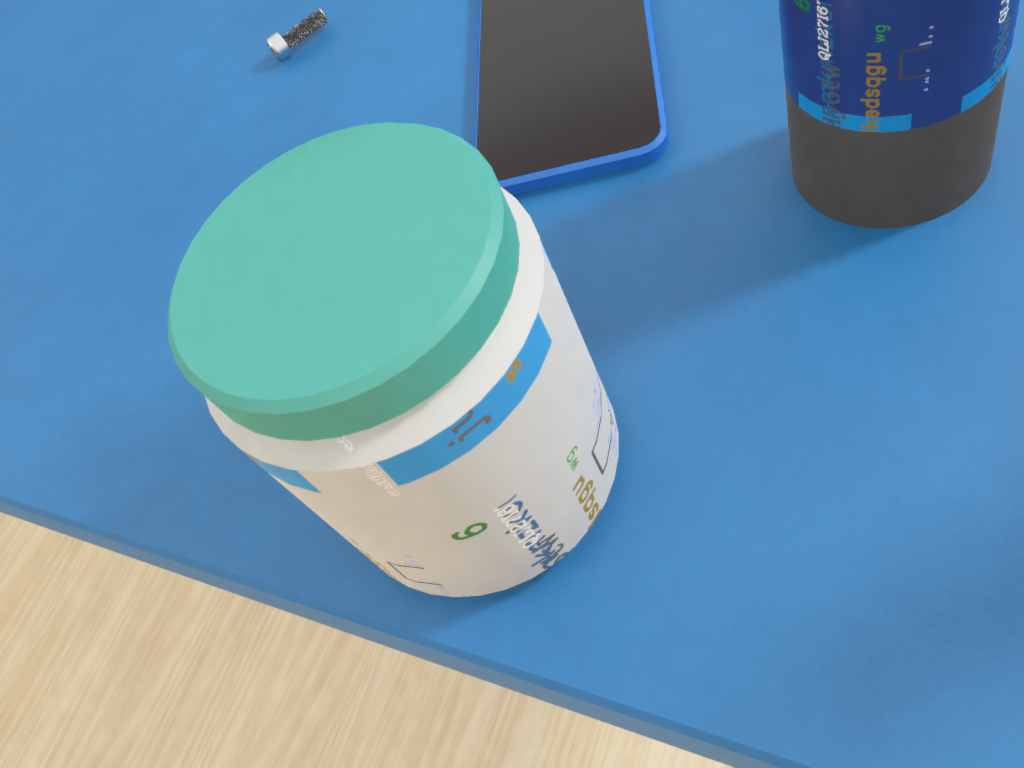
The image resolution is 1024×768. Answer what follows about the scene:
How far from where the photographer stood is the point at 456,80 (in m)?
0.382

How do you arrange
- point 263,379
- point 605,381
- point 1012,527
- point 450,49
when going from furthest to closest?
point 450,49 → point 605,381 → point 1012,527 → point 263,379

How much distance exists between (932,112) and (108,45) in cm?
44.2

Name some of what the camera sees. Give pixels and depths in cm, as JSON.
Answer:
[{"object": "bolt", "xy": [295, 35], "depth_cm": 42.7}]

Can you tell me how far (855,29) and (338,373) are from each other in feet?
0.506

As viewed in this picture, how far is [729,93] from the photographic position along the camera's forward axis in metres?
0.327

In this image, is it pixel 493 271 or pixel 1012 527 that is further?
pixel 1012 527

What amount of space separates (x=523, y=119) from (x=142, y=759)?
3.988 ft

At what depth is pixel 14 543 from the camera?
1.538m

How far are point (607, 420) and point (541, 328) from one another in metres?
0.061

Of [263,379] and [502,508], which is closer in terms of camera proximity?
[263,379]

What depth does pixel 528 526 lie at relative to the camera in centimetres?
22.3

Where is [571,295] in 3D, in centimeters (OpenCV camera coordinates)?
(2.0, -3.0, 29.9)

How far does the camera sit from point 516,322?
0.611ft

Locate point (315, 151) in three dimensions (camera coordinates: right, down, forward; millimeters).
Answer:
(-46, -55, 210)

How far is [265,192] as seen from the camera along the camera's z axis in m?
0.207

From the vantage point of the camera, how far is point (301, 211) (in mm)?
199

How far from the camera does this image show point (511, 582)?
0.241 metres
